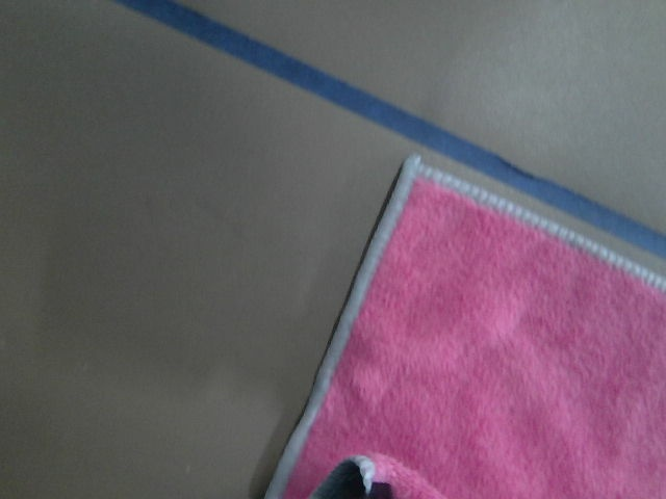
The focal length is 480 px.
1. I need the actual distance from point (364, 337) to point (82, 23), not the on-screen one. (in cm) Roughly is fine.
17 centimeters
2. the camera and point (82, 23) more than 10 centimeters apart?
yep
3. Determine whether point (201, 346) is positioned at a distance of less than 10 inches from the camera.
yep
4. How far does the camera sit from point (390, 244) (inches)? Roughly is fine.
8 inches
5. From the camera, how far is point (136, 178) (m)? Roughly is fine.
0.19 meters
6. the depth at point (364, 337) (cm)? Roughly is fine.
20 centimeters
